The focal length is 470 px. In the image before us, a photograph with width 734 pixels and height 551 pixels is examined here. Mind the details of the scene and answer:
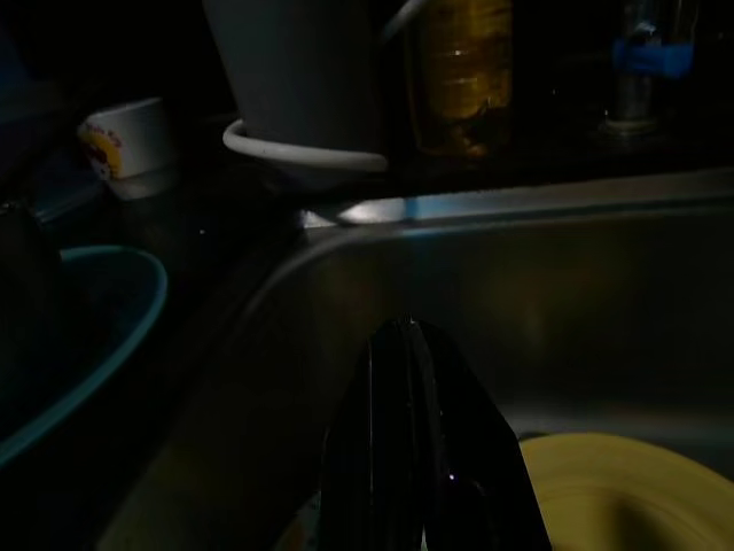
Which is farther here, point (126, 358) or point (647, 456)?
point (647, 456)

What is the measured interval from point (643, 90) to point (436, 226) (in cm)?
17.0

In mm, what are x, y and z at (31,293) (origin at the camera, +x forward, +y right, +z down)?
(179, -130, 10)

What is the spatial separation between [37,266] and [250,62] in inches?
8.03

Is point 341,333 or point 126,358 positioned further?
point 341,333

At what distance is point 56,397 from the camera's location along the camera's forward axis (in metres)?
0.174

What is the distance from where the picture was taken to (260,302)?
0.295 m

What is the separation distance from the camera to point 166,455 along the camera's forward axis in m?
0.205

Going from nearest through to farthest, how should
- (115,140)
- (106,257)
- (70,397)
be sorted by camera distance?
(70,397) < (106,257) < (115,140)

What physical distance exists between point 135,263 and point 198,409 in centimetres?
8.2

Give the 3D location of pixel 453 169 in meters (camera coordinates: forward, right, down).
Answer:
(0.354, 0.067, -0.075)

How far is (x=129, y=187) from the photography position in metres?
0.433

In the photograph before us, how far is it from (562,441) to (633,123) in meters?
0.230

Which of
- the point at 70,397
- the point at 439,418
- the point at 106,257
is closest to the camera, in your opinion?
the point at 439,418

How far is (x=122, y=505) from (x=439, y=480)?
171mm

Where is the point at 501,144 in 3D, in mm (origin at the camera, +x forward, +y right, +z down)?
(372, 109, -99)

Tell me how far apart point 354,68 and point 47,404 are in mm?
271

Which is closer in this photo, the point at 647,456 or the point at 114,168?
the point at 647,456

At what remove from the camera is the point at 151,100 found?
0.425 m

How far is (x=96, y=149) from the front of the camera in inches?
16.41

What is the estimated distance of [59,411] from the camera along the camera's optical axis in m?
0.155

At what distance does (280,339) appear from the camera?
0.300 m

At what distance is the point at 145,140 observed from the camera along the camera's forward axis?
421mm
